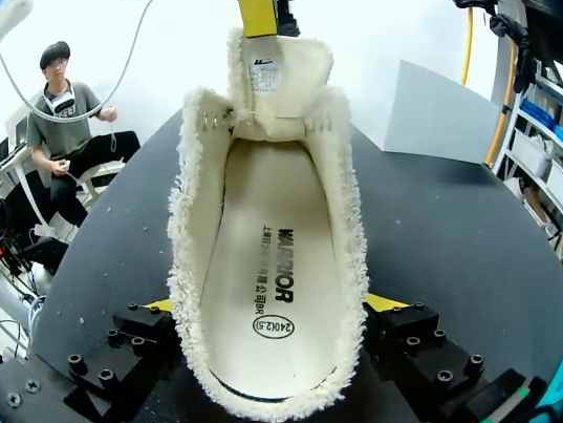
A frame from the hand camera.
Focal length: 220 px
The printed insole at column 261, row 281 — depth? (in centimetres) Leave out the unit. 9.7
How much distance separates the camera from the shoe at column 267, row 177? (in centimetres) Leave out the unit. 14.1
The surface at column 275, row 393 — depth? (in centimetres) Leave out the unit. 6.0
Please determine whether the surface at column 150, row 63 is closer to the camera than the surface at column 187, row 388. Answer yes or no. No.
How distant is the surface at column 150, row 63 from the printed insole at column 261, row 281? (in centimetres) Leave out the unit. 161.4
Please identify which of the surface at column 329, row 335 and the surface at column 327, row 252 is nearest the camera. surface at column 329, row 335
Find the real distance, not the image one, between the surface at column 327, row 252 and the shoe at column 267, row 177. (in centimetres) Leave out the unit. 6.3
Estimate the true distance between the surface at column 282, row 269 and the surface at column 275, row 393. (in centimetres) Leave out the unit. 5.7
